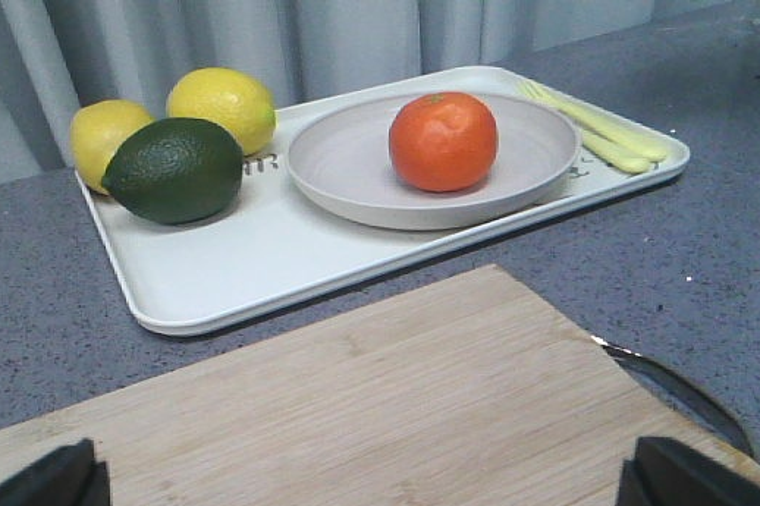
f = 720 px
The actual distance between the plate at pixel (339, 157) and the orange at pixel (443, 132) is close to 12.4 centimetres.
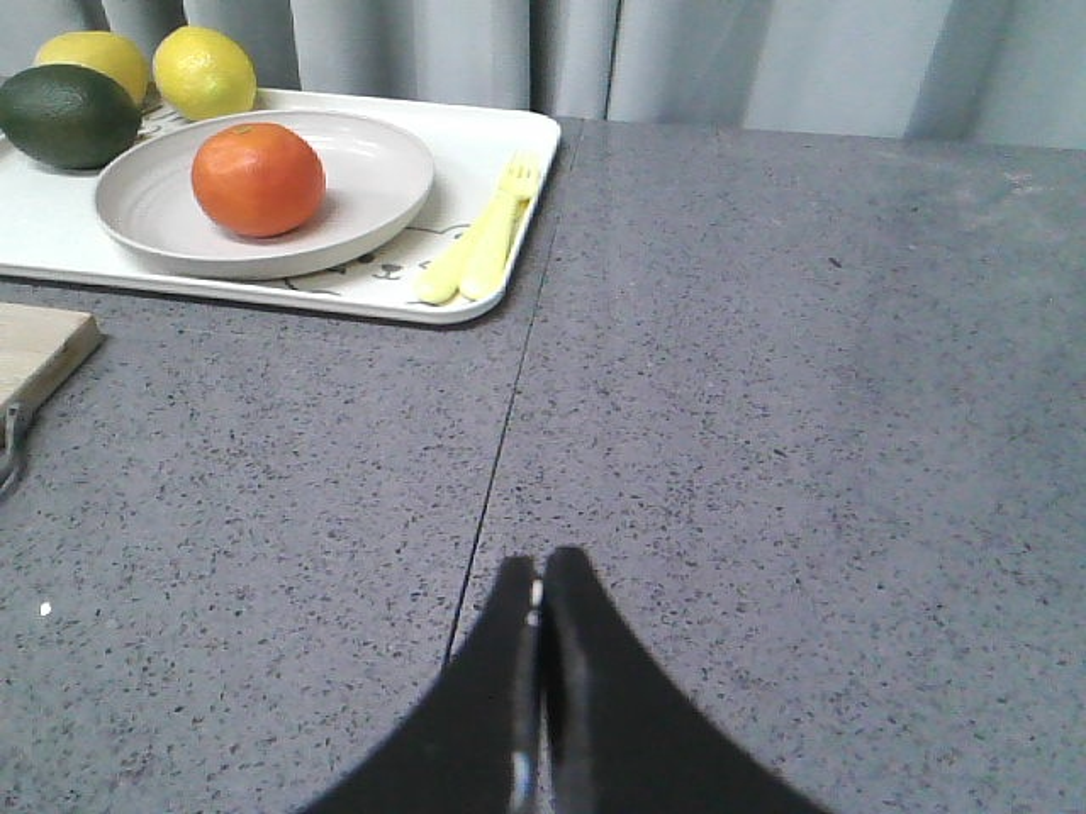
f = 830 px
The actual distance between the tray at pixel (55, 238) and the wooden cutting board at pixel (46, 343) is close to 13.6 centimetres.
